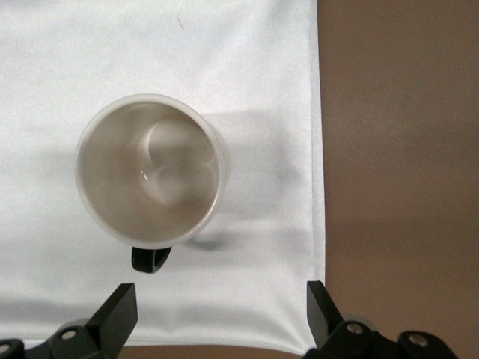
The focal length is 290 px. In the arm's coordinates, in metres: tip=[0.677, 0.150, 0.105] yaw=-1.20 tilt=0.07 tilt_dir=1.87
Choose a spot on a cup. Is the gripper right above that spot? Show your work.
Cup: at (153, 162)
Where the gripper would land: (235, 235)
Gap right in the picture ~ -0.073 m
Gap up in the picture ~ 0.066 m
Picture right, in the arm's axes = (cos(yaw), sin(yaw)) = (cos(-1.20), sin(-1.20)) = (0.362, -0.932)
Picture up, in the arm's axes = (-sin(yaw), cos(yaw)) = (0.932, 0.362)
Move = gap right * picture right + gap up * picture up = -0.073 * (0.362, -0.932) + 0.066 * (0.932, 0.362) = (0.035, 0.092) m
Target = tip + move = (0.677, 0.150) + (0.035, 0.092) = (0.712, 0.242) m
Distance to move = sqrt(0.035**2 + 0.092**2) = 0.098 m
Lined up (within 0.02 m)? 0.098 >= 0.02, so no
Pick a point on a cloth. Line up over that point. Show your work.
Cloth: at (238, 60)
Where the gripper would land: (235, 235)
Gap right in the picture ~ 0.004 m
Gap up in the picture ~ 0.153 m
Picture right, in the arm's axes = (cos(yaw), sin(yaw)) = (cos(-1.20), sin(-1.20)) = (0.362, -0.932)
Picture up, in the arm's axes = (-sin(yaw), cos(yaw)) = (0.932, 0.362)
Move = gap right * picture right + gap up * picture up = 0.004 * (0.362, -0.932) + 0.153 * (0.932, 0.362) = (0.144, 0.052) m
Target = tip + move = (0.677, 0.150) + (0.144, 0.052) = (0.821, 0.202) m
Distance to move = sqrt(0.144**2 + 0.052**2) = 0.153 m
Lined up before the move (within 0.02 m)? 0.153 >= 0.02, so no
